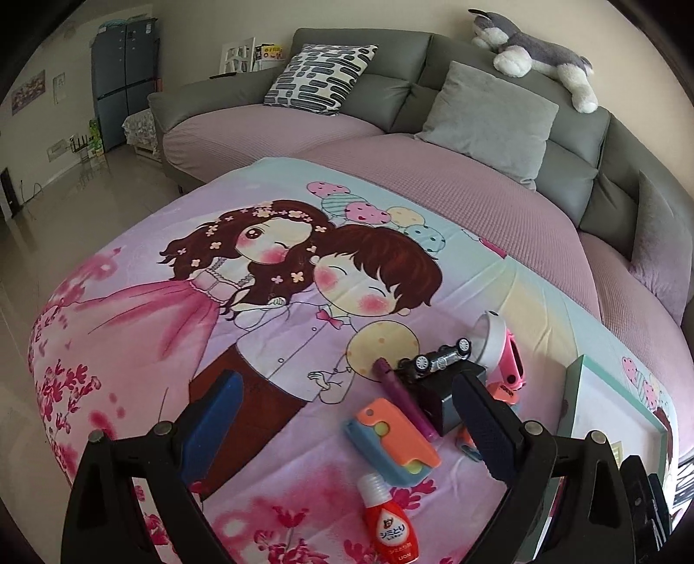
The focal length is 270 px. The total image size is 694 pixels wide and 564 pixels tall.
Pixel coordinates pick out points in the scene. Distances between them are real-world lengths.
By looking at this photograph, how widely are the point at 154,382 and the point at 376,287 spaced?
0.229 m

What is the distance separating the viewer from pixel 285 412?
18.3cm

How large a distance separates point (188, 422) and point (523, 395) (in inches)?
10.72

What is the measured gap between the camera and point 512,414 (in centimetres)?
7.4

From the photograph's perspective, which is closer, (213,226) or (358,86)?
(213,226)

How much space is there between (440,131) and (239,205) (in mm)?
644

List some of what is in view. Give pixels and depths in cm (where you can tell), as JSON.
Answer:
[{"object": "purple marker", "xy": [405, 397], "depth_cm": 18.8}, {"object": "toy car", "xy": [438, 358], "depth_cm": 19.7}, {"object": "black box", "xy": [446, 391]}, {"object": "pink watch", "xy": [509, 369], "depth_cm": 19.0}, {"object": "red bottle", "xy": [390, 525], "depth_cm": 12.3}, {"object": "tape roll", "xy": [492, 343], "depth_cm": 19.8}]

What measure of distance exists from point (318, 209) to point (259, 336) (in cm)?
19.6

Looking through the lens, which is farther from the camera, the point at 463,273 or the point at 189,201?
the point at 189,201

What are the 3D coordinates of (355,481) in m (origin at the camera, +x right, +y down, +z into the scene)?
(0.006, 0.128, 0.156)

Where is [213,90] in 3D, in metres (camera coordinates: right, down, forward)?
(-0.621, -0.981, 0.846)

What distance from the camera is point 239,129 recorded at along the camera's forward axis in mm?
669

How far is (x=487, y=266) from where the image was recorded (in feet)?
1.048

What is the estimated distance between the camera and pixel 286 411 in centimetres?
18.3

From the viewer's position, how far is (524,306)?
28.1 cm

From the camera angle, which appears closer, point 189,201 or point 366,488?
point 366,488

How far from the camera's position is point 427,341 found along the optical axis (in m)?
0.238

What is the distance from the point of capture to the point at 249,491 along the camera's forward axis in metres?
0.139
